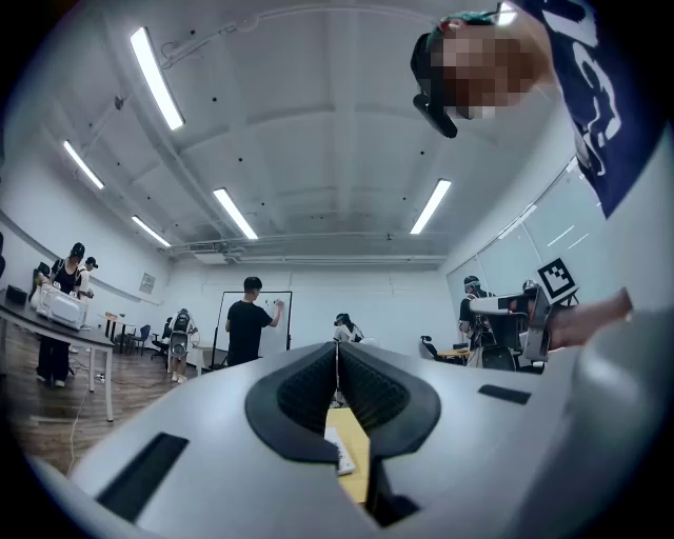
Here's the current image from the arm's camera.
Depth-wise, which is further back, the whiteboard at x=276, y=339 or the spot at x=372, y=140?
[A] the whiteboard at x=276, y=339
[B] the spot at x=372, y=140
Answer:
[B]
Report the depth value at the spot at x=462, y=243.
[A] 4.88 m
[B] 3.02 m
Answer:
[B]
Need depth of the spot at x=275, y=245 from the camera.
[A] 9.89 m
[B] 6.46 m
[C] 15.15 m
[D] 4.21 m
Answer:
[D]
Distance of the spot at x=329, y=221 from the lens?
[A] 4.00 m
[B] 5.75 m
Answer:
[A]
